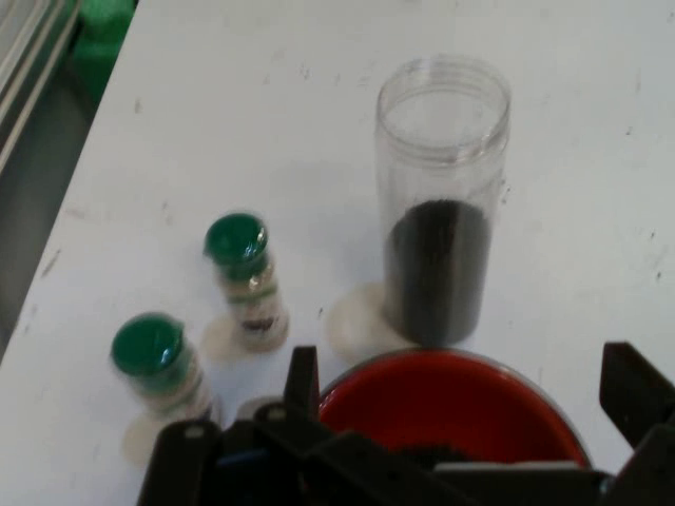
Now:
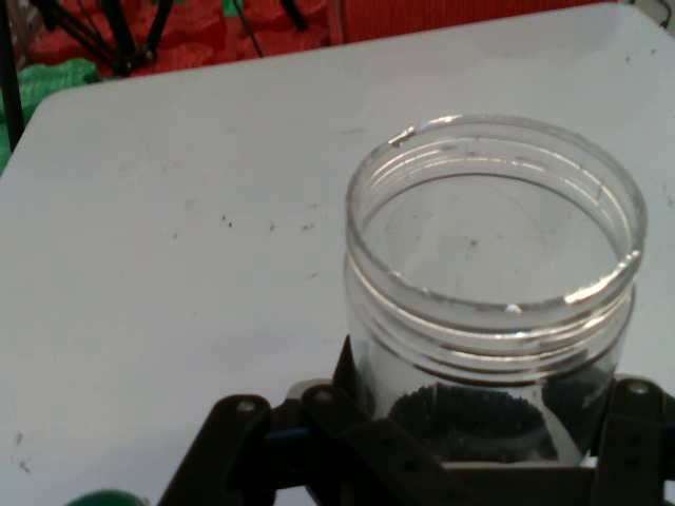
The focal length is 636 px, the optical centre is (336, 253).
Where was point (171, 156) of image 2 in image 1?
[262, 16]
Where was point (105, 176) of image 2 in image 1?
[212, 28]
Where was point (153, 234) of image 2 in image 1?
[248, 79]
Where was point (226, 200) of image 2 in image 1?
[303, 58]
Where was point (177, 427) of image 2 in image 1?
[265, 209]
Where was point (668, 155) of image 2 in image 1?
[649, 52]
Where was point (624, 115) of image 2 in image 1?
[628, 14]
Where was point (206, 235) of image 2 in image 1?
[287, 84]
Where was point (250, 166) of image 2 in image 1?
[323, 30]
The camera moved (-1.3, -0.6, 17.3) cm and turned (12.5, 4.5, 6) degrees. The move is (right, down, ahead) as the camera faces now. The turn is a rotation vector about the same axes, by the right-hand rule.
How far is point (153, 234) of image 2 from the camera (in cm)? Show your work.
In image 1: (248, 79)
Lens distortion: small
Without the rotation = (248, 79) rotated by (-12.5, -4.5, -6) degrees = (190, 233)
Parallax in x = 190 − 153 = 37 px
Pixels from centre = 190 − 336 = -146 px
Depth = (focal length × move right − pixels from centre × move ahead) / parallax = (636 × (-1.3) − (-146) × 17.3) / 37 = (-826.8 − (-2525.8)) / 37 = 1699 / 37 = 45.9 cm
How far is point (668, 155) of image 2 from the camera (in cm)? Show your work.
In image 1: (649, 52)
Lens distortion: small
Without the rotation = (649, 52) rotated by (-12.5, -4.5, -6) degrees = (563, 175)
Parallax in x = 563 − 668 = -105 px
Pixels from centre = 563 − 336 = 227 px
Depth = (focal length × move right − pixels from centre × move ahead) / parallax = (636 × (-1.3) − 227 × 17.3) / (-105) = (-826.8 − 3927.1) / (-105) = -4753.9 / (-105) = 45.3 cm
